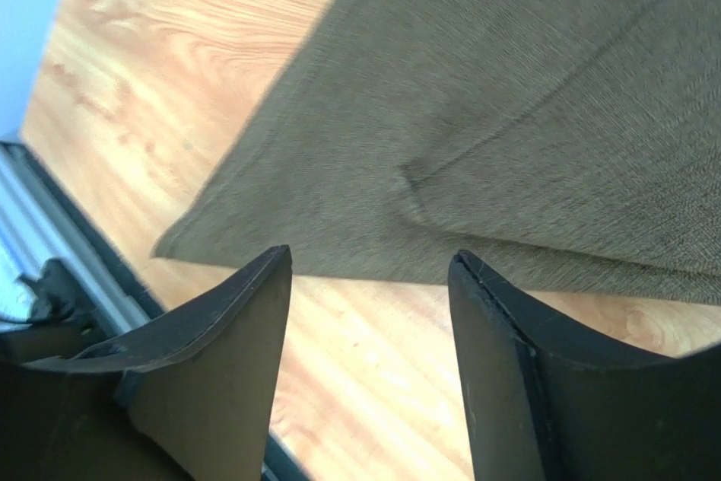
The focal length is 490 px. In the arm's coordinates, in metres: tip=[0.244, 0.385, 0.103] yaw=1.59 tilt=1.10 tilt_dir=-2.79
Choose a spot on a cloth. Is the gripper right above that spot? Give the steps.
Cloth: pixel (562, 103)
Going straight down, the gripper lands at: (473, 262)
Gap right in the picture ~ 0.042 m
Gap up in the picture ~ 0.064 m
Picture right, in the arm's axes = (cos(yaw), sin(yaw)) = (cos(1.59), sin(1.59)) = (-0.019, 1.000)
Picture up, in the arm's axes = (-sin(yaw), cos(yaw)) = (-1.000, -0.019)
Move = gap right * picture right + gap up * picture up = 0.042 * (-0.019, 1.000) + 0.064 * (-1.000, -0.019) = (-0.065, 0.041) m
New position = tip + move = (0.244, 0.385) + (-0.065, 0.041) = (0.179, 0.426) m
Distance to move = sqrt((-0.065)**2 + 0.041**2) = 0.077 m
Lined up (within 0.02 m)? 0.077 >= 0.02, so no
